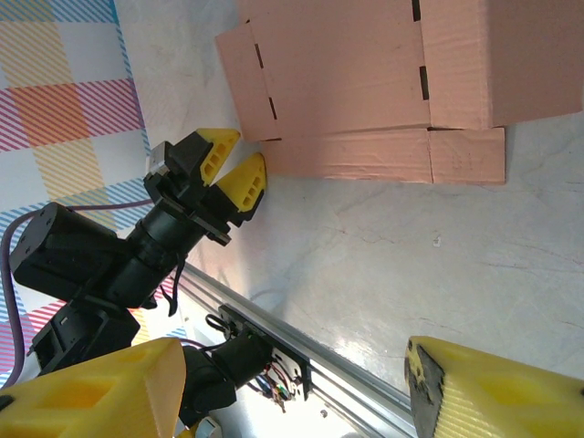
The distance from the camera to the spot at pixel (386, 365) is 33.9cm.
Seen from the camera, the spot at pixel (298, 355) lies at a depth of 45.6cm.
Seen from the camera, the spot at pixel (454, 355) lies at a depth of 7.8cm.
